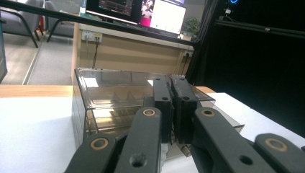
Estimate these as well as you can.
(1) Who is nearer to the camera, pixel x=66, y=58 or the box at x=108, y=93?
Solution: the box at x=108, y=93
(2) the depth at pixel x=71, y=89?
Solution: 44.0 centimeters
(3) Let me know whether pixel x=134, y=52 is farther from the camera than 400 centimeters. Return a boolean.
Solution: false
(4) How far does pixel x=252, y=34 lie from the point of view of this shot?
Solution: 117.2 centimeters
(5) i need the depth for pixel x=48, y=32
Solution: 335.2 centimeters
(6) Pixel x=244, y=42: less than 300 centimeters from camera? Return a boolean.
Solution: true
